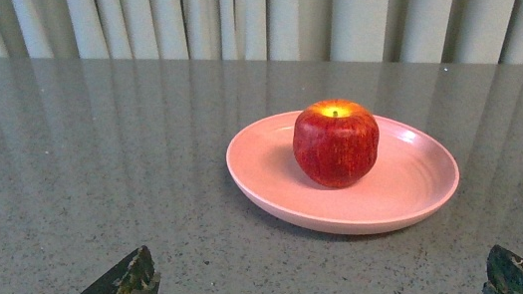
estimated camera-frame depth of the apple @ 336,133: 30.2 cm.
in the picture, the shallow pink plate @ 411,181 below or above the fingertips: Above.
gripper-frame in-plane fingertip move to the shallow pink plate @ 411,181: 10.9 cm right / 11.5 cm down.
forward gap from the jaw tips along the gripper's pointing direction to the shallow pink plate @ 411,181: 21.9 cm.
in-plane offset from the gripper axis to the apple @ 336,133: 3.6 cm right / 5.8 cm down.
